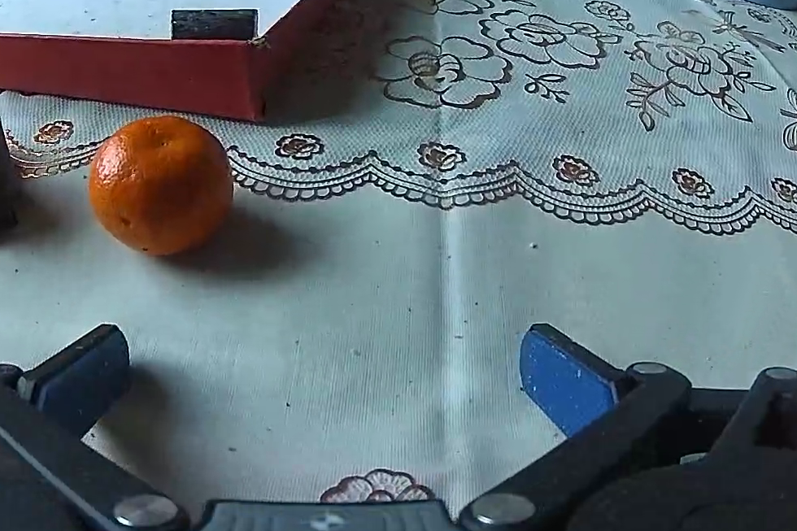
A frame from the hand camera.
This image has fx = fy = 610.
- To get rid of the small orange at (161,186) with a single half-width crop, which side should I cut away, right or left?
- left
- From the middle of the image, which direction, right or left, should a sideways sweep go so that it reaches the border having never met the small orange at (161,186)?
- right
